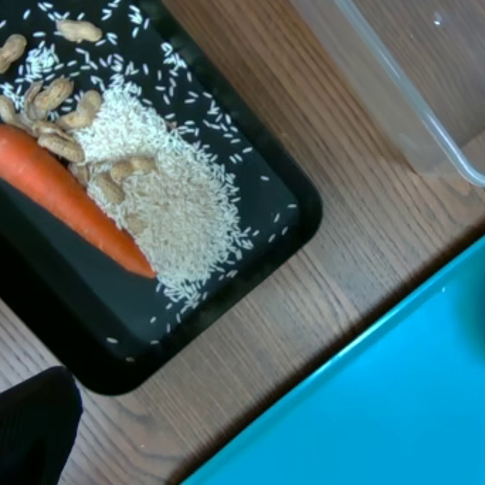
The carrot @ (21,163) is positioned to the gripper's left.
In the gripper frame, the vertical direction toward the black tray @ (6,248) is down.
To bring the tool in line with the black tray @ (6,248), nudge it left.
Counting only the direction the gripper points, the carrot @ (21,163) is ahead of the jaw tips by 20 cm.
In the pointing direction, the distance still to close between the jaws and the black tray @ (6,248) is 19 cm.
